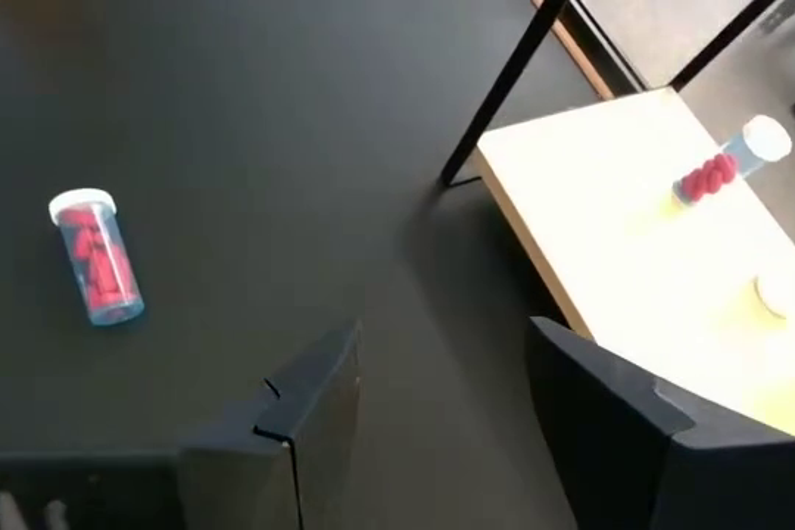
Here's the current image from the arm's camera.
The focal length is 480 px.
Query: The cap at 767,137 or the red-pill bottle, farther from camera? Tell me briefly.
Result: Looks like the cap.
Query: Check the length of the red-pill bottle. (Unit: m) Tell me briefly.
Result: Around 0.066 m long.
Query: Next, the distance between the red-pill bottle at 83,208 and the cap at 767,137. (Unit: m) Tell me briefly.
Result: I'd say 0.364 m.
